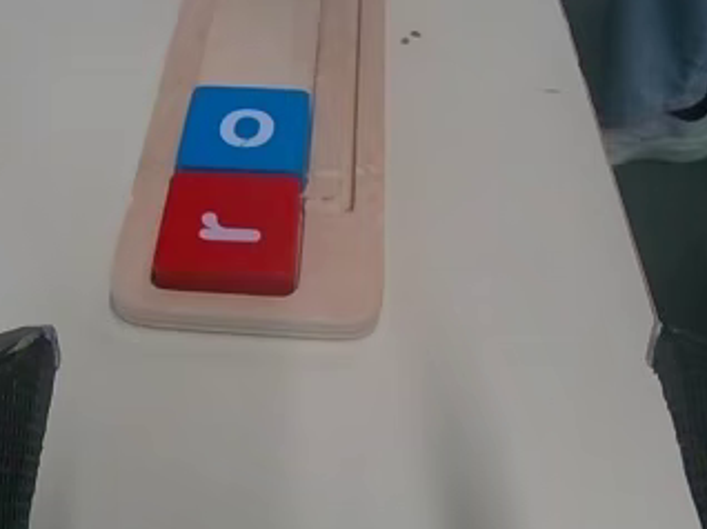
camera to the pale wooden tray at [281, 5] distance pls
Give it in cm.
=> 26.6 cm
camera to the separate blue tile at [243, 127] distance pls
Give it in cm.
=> 21.8 cm
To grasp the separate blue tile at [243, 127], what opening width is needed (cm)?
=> 3.1 cm
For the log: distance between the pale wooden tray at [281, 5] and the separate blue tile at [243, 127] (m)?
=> 0.067 m
